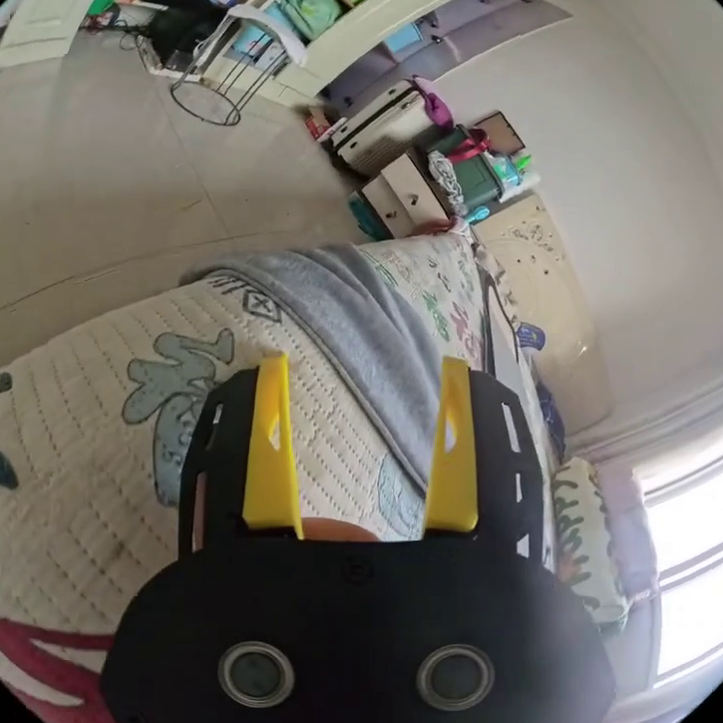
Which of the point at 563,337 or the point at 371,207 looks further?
the point at 563,337

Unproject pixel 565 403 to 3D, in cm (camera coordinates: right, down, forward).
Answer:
(250.0, 53.4, 286.3)

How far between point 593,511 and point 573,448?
5.112 feet

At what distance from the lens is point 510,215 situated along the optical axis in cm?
227.4

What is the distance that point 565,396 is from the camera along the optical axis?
2.840 m

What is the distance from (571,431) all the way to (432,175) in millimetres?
3396

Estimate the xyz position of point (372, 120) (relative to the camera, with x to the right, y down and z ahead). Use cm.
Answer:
(8.3, -204.3, 183.8)

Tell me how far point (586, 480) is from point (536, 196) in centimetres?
261.7

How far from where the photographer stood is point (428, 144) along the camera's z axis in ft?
6.415

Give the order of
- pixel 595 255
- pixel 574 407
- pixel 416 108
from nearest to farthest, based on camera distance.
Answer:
pixel 416 108 < pixel 595 255 < pixel 574 407

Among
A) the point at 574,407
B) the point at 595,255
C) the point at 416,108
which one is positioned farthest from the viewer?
the point at 574,407

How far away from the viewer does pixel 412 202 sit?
6.278 ft

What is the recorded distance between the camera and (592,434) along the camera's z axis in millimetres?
2638

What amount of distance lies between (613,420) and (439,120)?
376.4 centimetres

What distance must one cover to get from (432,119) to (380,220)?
1004 mm

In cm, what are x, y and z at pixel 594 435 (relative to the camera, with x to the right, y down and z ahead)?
(281.1, 92.1, 260.4)

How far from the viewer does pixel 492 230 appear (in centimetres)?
236.5

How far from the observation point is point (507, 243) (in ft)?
7.796

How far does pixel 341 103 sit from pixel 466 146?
145.1 centimetres

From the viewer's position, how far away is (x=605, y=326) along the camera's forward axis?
2426 mm

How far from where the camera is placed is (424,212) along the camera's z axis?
75.55 inches

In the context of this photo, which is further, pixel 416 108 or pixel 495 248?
pixel 495 248

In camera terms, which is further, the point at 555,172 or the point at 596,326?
the point at 596,326
